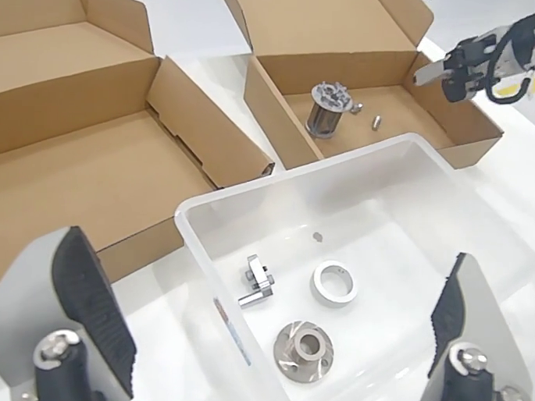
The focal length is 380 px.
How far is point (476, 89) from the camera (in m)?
0.43
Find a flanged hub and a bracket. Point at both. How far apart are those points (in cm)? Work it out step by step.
Flanged hub: at (306, 350), depth: about 34.8 cm
Bracket: at (257, 284), depth: about 36.9 cm
Offset in the image plane: about 7.5 cm
Depth offset = 36.9 - 34.8 = 2.1 cm
Total distance = sqrt(offset in the image plane^2 + depth offset^2) = sqrt(7.5^2 + 2.1^2) = 7.8 cm
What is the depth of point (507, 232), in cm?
36.7
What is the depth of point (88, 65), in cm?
43.2
